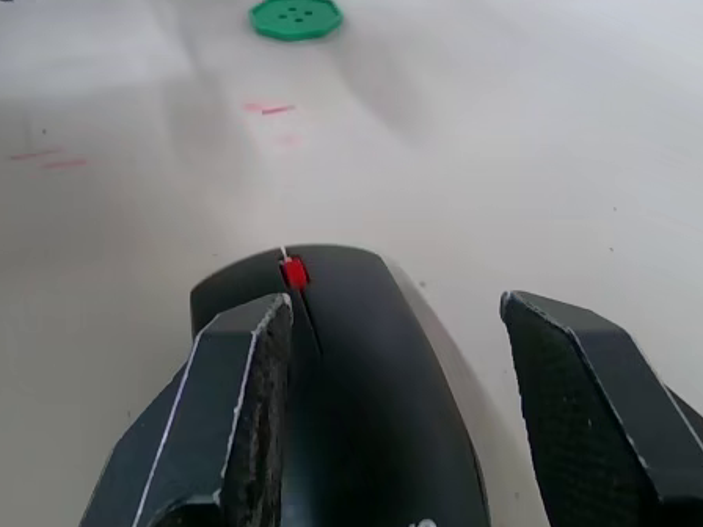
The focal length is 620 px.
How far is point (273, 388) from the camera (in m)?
0.08
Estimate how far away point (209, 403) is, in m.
0.07
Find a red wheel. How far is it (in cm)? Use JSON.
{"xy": [294, 275], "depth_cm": 16.3}
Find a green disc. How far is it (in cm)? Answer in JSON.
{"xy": [294, 18], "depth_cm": 32.3}
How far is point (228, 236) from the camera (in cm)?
21.6
